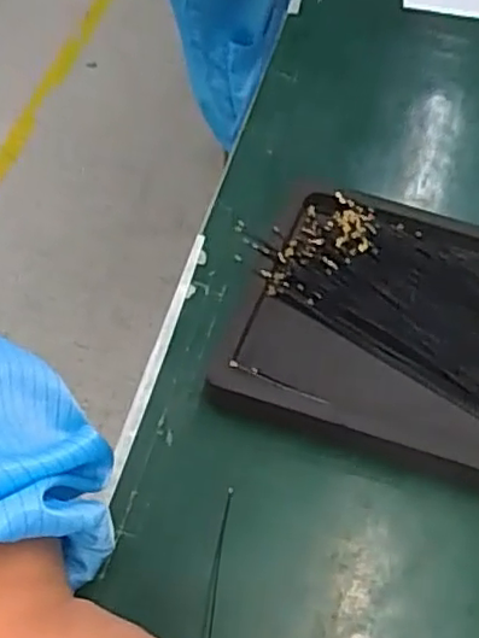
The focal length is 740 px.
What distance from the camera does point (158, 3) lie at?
2.128m

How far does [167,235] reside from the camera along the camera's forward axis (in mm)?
1629

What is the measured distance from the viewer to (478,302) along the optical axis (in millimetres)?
412

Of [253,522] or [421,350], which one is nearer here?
[253,522]

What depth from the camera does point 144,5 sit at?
2.086m

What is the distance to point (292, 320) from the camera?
1.315ft

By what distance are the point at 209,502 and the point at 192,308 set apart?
0.410 feet

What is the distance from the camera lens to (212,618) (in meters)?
0.312

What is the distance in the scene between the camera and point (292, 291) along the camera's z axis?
412 mm

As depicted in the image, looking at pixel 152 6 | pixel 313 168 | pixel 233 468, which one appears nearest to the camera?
pixel 233 468

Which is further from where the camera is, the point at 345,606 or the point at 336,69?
the point at 336,69

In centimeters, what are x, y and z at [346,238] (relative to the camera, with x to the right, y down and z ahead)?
(6.2, -4.4, 43.8)

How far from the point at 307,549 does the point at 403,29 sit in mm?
429

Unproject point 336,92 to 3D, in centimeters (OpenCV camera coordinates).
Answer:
(6.8, -15.2, 54.7)

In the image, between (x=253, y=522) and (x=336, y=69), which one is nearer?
(x=253, y=522)

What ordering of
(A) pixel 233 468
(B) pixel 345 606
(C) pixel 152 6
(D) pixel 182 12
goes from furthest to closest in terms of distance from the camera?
(C) pixel 152 6, (D) pixel 182 12, (A) pixel 233 468, (B) pixel 345 606

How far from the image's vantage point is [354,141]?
0.510 meters

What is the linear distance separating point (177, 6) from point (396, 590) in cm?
89.9

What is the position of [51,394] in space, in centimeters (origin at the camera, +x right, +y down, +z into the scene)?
(-7.1, 3.0, 28.4)

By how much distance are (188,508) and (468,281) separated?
0.669ft

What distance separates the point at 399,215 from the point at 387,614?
23.4 cm

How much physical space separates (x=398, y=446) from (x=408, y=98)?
0.290m

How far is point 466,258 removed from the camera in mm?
434
